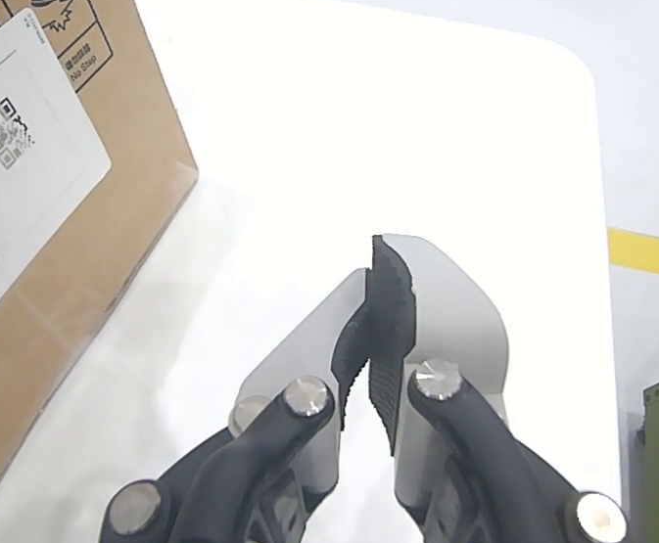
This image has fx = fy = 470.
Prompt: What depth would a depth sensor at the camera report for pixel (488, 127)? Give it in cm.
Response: 32.1 cm

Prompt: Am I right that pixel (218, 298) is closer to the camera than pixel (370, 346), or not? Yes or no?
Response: No

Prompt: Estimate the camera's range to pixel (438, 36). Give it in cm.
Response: 37.1 cm

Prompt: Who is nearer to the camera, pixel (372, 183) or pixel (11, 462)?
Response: Pixel (11, 462)

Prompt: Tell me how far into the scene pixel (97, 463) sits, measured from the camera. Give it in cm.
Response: 22.9 cm

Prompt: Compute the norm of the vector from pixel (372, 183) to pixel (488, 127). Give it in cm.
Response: 9.7 cm

